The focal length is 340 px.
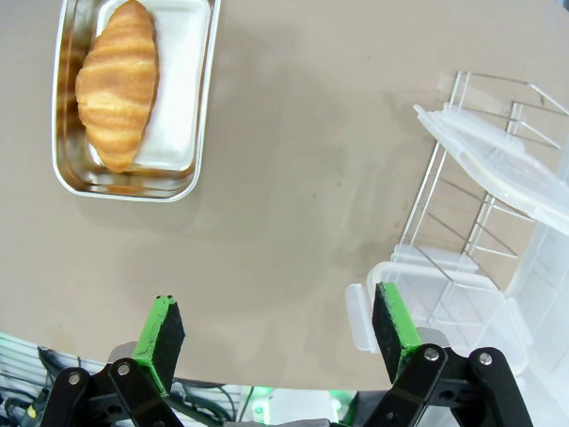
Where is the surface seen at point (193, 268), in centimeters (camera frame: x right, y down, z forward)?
(-9.2, 5.5, 33.4)

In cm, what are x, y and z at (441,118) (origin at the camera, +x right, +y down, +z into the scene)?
(15.2, -9.3, 30.0)

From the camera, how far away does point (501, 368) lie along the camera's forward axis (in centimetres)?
7.9

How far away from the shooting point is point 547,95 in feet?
1.020

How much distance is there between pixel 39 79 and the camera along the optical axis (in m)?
0.253

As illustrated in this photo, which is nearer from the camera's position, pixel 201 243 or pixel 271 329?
pixel 201 243

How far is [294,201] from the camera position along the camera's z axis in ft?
1.058

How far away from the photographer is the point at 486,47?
0.285 metres

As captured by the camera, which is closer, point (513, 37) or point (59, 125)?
point (59, 125)

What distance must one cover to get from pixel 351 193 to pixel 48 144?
0.999 ft

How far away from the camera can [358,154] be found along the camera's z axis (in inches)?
12.32

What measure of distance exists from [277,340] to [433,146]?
0.890 ft

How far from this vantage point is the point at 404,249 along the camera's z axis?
35.4 centimetres

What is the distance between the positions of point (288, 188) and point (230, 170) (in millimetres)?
55

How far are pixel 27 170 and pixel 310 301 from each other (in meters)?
0.336

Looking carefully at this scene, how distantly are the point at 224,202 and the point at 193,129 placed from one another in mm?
74

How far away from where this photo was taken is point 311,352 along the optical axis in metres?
0.388

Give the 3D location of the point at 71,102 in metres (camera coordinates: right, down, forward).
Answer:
(-0.189, -0.099, 0.253)

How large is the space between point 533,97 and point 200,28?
14.45 inches

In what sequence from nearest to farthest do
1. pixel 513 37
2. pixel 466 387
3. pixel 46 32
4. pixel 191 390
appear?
pixel 466 387
pixel 46 32
pixel 513 37
pixel 191 390

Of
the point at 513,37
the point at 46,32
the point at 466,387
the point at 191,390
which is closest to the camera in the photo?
the point at 466,387

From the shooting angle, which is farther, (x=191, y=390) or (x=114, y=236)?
(x=191, y=390)

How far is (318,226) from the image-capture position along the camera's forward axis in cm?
33.3
